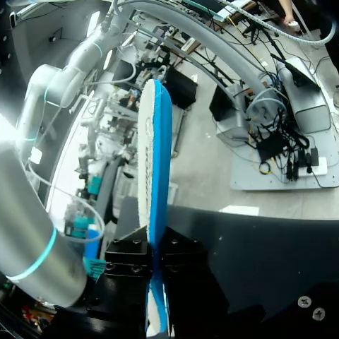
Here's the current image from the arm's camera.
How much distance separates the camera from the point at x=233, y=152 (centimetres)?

The camera is separated from the point at x=233, y=152 by 106.5 centimetres.

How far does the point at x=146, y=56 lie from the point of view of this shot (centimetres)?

Looking through the camera, the point at x=146, y=56 is about 384.8 centimetres away.

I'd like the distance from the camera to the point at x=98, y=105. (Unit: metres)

Along the camera's viewing axis, the point at x=98, y=105 is 1.560 metres out.

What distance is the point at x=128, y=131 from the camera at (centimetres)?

From where the picture was taken, the point at x=128, y=131 is about 373.2 centimetres away.

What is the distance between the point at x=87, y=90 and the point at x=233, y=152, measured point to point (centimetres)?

Going straight from the point at x=87, y=90 to the point at x=233, y=152 covers 565.0 centimetres.

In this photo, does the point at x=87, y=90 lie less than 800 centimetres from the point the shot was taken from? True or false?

True.

